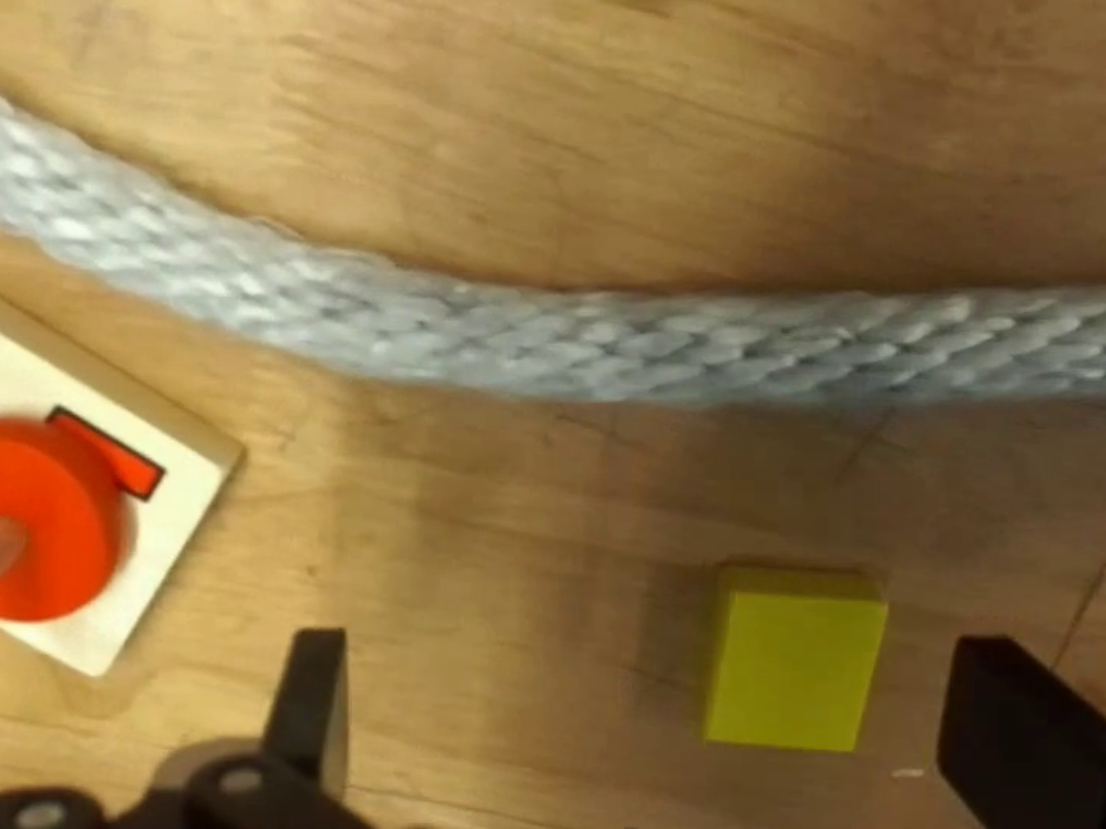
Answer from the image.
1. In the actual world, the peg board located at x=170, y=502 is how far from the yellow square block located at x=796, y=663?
~4.4 in
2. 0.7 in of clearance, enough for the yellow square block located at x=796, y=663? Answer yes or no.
no
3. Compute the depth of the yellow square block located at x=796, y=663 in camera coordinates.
~7.6 in
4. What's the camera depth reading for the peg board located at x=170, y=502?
~7.6 in
